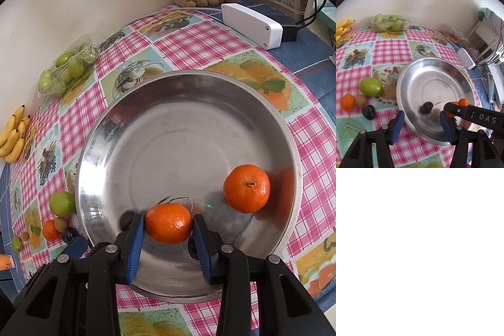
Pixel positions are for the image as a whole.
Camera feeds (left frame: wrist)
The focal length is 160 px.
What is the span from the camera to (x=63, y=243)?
0.712 ft

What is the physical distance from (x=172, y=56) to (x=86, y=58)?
0.21 m

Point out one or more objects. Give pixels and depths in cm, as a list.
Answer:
- mandarin (169,223): 10.9 cm

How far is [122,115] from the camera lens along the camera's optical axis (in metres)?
0.19

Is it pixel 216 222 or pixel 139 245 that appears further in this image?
pixel 216 222

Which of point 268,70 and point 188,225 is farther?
point 268,70

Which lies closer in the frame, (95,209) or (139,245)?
(139,245)

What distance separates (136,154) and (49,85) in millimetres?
331

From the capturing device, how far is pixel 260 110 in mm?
126

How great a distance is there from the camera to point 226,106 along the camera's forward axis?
0.513ft

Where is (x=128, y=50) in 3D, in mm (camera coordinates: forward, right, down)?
(257, -77, -240)

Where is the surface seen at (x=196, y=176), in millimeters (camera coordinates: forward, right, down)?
(163, 29, 9)

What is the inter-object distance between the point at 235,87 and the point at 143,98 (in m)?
0.11

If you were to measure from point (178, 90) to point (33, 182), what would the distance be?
38.8 cm

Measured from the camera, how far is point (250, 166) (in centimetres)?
12.0

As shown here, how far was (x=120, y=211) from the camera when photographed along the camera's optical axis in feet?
0.60

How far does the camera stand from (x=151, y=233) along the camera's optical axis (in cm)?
11.4

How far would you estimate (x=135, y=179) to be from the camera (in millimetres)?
188
